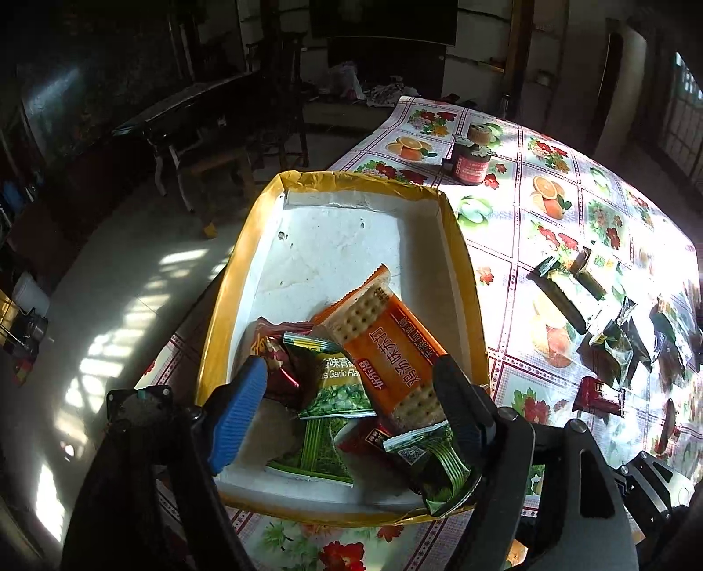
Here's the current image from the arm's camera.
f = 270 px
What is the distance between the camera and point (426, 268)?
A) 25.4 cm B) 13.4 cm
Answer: A) 25.4 cm
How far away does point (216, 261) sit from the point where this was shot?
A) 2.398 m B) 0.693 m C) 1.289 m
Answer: C) 1.289 m
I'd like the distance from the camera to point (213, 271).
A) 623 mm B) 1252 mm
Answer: B) 1252 mm
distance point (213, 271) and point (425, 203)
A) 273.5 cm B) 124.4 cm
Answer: B) 124.4 cm
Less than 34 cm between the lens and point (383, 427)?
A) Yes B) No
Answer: A) Yes
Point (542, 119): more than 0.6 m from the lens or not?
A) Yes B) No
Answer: A) Yes
